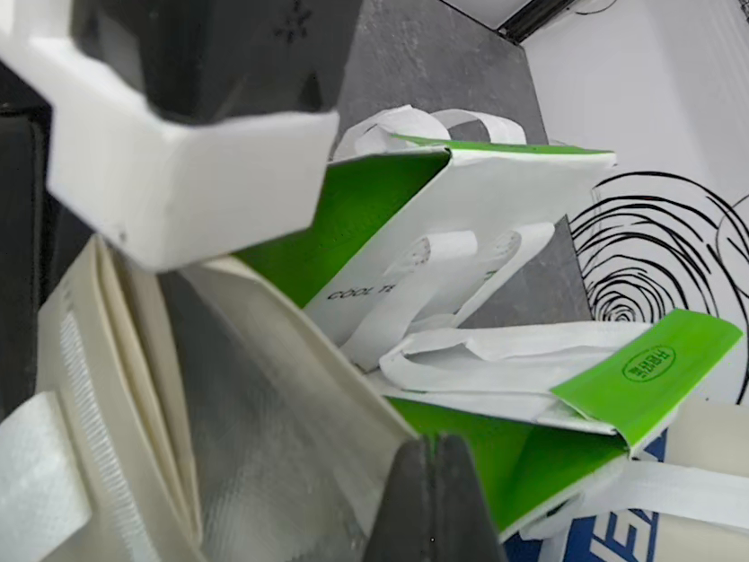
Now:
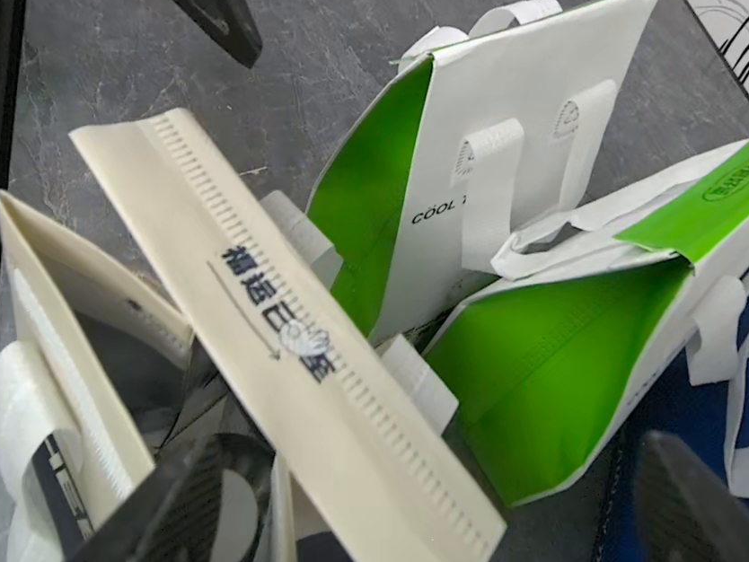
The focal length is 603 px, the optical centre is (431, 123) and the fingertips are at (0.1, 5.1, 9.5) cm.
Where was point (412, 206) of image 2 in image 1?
[338, 281]
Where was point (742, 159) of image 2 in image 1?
[649, 344]
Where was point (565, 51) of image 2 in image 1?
[537, 187]
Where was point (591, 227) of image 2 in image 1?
[488, 358]
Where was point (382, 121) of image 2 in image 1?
[347, 185]
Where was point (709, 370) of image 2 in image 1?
[544, 527]
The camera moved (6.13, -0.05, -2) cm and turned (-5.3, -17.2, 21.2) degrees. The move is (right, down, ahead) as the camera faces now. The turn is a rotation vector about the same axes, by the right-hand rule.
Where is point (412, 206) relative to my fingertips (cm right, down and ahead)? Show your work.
Match in image 1: (338, 281)
Lens distortion: small
With the camera's turn undone = (338, 281) rotated by (5.3, 17.2, -21.2) degrees = (569, 214)
Shift in x = 569 - 412 = 157 px
Pixels from centre = 569 - 431 = 138 px
Depth = (focal length * move right - pixels from centre * move ahead) / shift = (603 * 6.13 - 138 * (-2)) / 157 = (3696.39 - (-276)) / 157 = 3972.39 / 157 = 25.3 cm
Right of the camera ≈ -0.8 cm
Down from the camera ≈ 3.2 cm
From the fingertips = (right, down, depth) - fingertips = (-0.8, 3.2, 25.3) - (0.1, 5.1, 9.5) = (-0.9, -1.9, 15.8) cm
Between the fingers? no
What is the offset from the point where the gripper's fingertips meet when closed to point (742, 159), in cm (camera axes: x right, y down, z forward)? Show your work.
Match in image 1: (649, 344)
Lens distortion: small
With the camera's turn undone = (649, 344) rotated by (5.3, 17.2, -21.2) degrees = (945, 175)
Shift in x = 945 - 742 = 203 px
Pixels from centre = 945 - 431 = 514 px
Depth = (focal length * move right - pixels from centre * move ahead) / shift = (603 * 6.13 - 514 * (-2)) / 203 = (3696.39 - (-1028)) / 203 = 4724.39 / 203 = 23.3 cm
Right of the camera = (x - centre x) * depth / focal length = (742 - 431) * 23.3 / 603 = 12.0 cm
Down from the camera = (y - centre y) * depth / focal length = (159 - 123) * 23.3 / 603 = 1.4 cm
From the fingertips = (right, down, depth) - fingertips = (12.0, 1.4, 23.3) - (0.1, 5.1, 9.5) = (11.9, -3.7, 13.8) cm
Between the fingers? no
